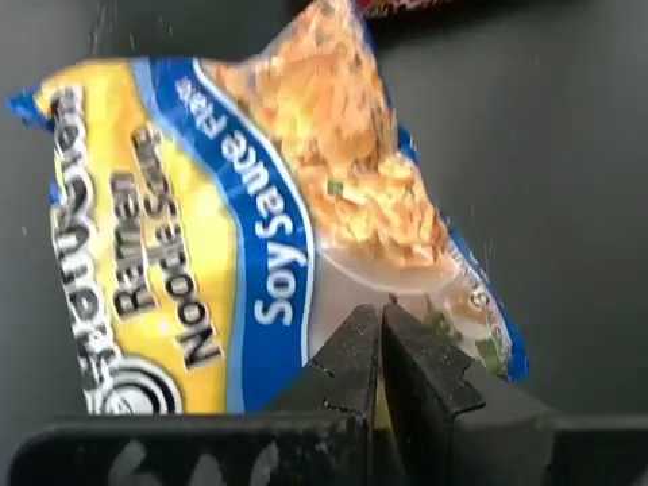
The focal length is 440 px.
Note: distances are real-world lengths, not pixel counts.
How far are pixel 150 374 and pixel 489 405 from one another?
0.074 meters

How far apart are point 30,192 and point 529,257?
0.555 ft

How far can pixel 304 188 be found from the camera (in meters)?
0.111

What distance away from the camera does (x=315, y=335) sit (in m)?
0.104

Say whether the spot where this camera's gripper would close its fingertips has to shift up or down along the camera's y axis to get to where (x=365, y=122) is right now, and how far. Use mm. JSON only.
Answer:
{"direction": "up", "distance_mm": 52}

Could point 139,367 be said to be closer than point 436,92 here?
Yes

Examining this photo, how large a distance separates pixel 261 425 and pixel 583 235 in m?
0.143

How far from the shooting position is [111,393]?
0.323 feet

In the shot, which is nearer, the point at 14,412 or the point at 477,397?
the point at 477,397

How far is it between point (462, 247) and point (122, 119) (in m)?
0.097

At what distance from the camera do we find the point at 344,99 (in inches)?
4.60

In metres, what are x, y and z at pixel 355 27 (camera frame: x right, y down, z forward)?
(0.009, -0.061, 0.124)

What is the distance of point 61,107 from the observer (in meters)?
0.119

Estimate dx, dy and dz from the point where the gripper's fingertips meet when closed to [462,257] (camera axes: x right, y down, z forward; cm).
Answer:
(2.3, -1.6, 0.5)

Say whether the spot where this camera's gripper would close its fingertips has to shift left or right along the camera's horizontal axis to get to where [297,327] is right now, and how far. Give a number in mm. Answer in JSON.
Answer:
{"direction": "left", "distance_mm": 20}

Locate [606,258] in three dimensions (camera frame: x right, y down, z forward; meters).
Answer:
(0.093, 0.005, 0.139)

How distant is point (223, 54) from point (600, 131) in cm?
14.7

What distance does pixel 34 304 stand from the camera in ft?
0.447

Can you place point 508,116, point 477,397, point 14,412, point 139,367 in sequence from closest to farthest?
point 477,397 → point 139,367 → point 14,412 → point 508,116

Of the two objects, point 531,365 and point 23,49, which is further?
point 23,49

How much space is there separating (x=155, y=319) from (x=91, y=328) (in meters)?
0.015

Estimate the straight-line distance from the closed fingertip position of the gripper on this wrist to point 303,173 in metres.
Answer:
0.042

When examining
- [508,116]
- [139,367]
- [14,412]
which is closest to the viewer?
[139,367]

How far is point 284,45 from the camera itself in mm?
123

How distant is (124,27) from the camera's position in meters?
0.180

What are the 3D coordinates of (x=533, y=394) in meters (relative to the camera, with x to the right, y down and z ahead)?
(0.061, 0.044, 0.124)

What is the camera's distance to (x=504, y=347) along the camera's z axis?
112 mm
